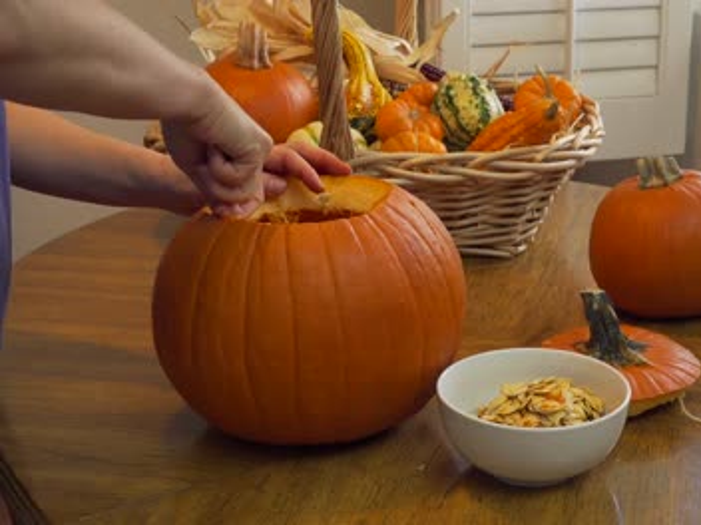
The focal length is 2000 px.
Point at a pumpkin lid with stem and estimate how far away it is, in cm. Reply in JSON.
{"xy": [632, 354], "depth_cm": 175.4}
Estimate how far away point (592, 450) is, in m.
1.586
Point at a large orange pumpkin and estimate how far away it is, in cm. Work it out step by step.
Location: (311, 311)
Edge pixels: (156, 347), (463, 275)
Size in pixels = sqrt((463 - 156)**2 + (347 - 275)**2) = 315 px
Physical size ~ 26.2 cm
Depth = focal length * physical size / size in pixels = 2000 * 26.2 / 315 = 166.3 cm
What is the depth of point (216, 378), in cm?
166.2
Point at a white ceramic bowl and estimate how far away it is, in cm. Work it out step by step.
Location: (530, 442)
Edge pixels: (441, 408), (624, 422)
Size in pixels = sqrt((624 - 441)**2 + (422 - 408)**2) = 184 px
Physical size ~ 14.6 cm
Depth = focal length * physical size / size in pixels = 2000 * 14.6 / 184 = 158.7 cm
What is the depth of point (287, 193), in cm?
175.8
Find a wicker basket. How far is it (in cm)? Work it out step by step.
Location: (490, 185)
Edge pixels: (357, 172), (594, 152)
Size in pixels = sqrt((594 - 357)**2 + (172 - 152)**2) = 238 px
Physical size ~ 25.3 cm
Depth = focal length * physical size / size in pixels = 2000 * 25.3 / 238 = 212.6 cm
